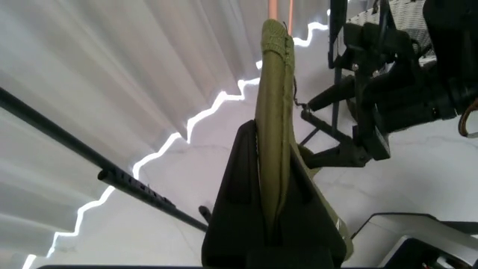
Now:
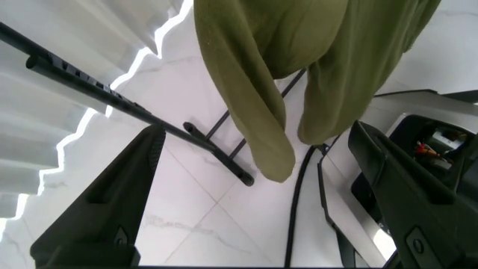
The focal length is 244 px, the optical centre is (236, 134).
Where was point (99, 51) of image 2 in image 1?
[138, 132]
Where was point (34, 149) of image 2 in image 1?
[59, 211]
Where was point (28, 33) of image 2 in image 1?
[88, 118]
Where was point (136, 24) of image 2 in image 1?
[173, 114]
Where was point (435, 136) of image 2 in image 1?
[439, 261]
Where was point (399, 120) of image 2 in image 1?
[401, 242]
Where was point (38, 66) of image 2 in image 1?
[107, 179]
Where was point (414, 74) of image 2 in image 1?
[418, 190]
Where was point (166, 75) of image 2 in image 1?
[190, 159]
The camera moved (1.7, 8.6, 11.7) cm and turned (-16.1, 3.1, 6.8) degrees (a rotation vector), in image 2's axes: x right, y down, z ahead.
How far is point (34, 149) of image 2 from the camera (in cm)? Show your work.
In image 1: (59, 211)
Lens distortion: small
Without the rotation = (59, 211) rotated by (16.1, -3.1, -6.8) degrees = (56, 162)
Disparity in x = 56 - 34 = 22 px
Pixels from centre = 56 - 236 = -180 px
Depth = (focal length * move right - pixels from centre * move ahead) / disparity = (244 * 1.7 - (-180) * 11.7) / 22 = (414.8 - (-2106)) / 22 = 2520.8 / 22 = 114.6 cm
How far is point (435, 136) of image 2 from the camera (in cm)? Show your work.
In image 1: (439, 261)
Lens distortion: too large to triangulate
Depth ≈ 68.8 cm
